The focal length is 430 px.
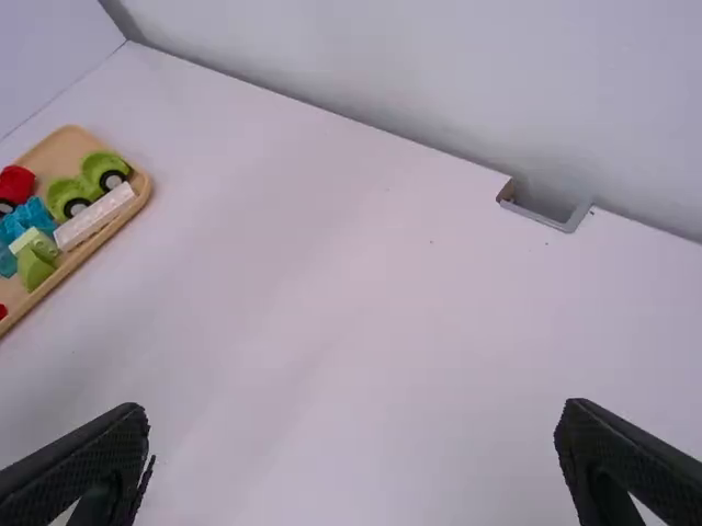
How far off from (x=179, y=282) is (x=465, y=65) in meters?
0.310

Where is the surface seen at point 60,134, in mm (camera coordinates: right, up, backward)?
(-412, 190, -602)

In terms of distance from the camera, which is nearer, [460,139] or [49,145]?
[460,139]

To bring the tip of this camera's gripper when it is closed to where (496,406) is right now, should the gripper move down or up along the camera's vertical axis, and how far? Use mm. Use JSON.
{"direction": "down", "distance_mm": 51}

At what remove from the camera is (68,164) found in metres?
0.559

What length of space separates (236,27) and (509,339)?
18.98 inches

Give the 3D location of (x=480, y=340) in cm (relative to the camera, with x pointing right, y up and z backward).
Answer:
(8.7, -4.9, -29.2)

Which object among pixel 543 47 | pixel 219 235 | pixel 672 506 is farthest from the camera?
pixel 219 235

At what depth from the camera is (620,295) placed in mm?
282

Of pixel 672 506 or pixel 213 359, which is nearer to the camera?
pixel 672 506

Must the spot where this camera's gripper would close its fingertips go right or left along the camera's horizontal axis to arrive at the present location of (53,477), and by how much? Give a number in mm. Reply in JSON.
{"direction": "left", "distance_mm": 47}

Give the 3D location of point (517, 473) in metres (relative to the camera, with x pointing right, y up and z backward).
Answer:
(0.094, -0.118, -0.244)

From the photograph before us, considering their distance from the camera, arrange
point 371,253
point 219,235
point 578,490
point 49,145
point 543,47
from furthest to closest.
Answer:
point 49,145 → point 219,235 → point 371,253 → point 543,47 → point 578,490

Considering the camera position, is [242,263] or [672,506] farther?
[242,263]

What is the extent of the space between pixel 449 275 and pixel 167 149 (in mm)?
388

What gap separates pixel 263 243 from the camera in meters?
0.395

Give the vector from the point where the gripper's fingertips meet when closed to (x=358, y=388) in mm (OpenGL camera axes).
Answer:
(3, -48, -203)

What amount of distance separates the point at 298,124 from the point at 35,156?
15.71 inches

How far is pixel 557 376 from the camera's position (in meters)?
0.266

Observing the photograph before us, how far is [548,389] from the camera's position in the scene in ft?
0.865

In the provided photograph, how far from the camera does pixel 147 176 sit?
1.570ft

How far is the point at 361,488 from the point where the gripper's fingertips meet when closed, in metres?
0.196

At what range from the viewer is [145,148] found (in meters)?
0.537

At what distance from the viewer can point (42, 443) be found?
34.5 centimetres

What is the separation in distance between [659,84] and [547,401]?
7.89 inches

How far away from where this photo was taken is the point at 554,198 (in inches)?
13.87

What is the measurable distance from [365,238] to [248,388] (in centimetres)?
15.2
